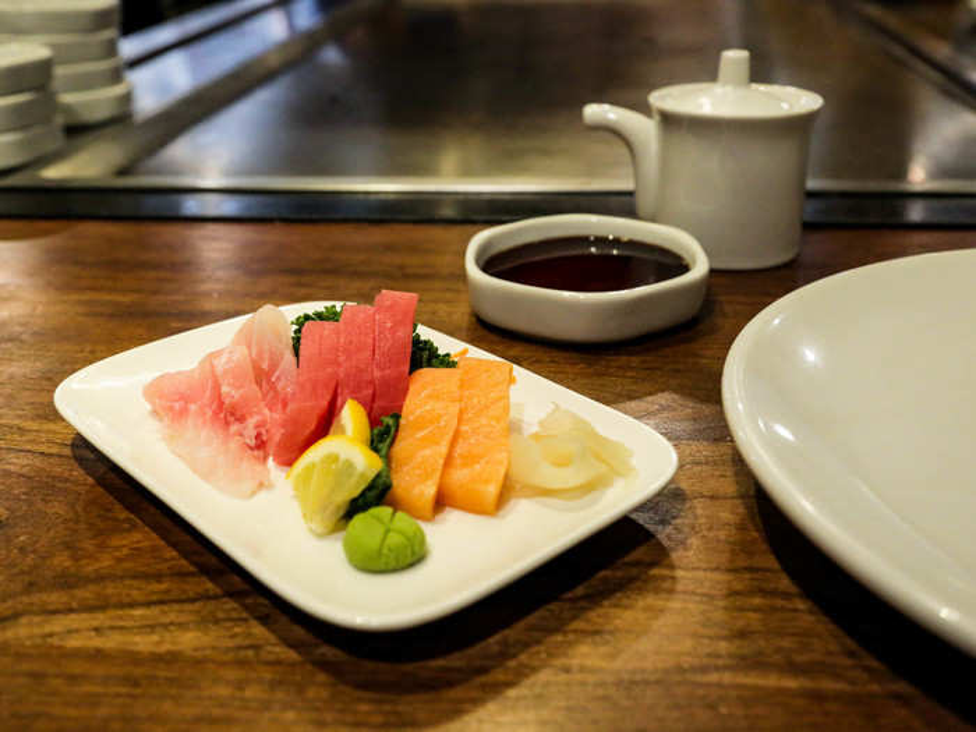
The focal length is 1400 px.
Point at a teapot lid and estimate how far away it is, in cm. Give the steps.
Pixel: (735, 95)
Endpoints: (651, 92), (821, 98)
Size in the image = √((821 - 651)² + (98 - 92)²) = 170 px
Physical size ≈ 7.5 cm
Depth = focal length × physical size / size in the image = 1400 × 7.5 / 170 = 61.8 cm
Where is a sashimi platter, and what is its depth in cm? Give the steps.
Pixel: (364, 453)
Endpoints: (55, 403), (657, 491)
Size in the image = √((657 - 55)² + (491 - 403)²) = 608 px
Physical size ≈ 19.5 cm
Depth = focal length × physical size / size in the image = 1400 × 19.5 / 608 = 44.9 cm
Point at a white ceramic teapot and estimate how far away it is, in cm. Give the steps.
Pixel: (722, 161)
Endpoints: (650, 94), (798, 233)
Size in the image = √((798 - 650)² + (233 - 94)²) = 203 px
Physical size ≈ 8.9 cm
Depth = focal length × physical size / size in the image = 1400 × 8.9 / 203 = 61.4 cm
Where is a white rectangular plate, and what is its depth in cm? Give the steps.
Pixel: (322, 562)
Endpoints: (63, 416), (657, 491)
Size in the image = √((657 - 63)² + (491 - 416)²) = 599 px
Physical size ≈ 18.4 cm
Depth = focal length × physical size / size in the image = 1400 × 18.4 / 599 = 43.0 cm
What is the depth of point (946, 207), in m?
0.706
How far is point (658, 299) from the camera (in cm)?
54.9
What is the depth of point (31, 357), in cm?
56.0
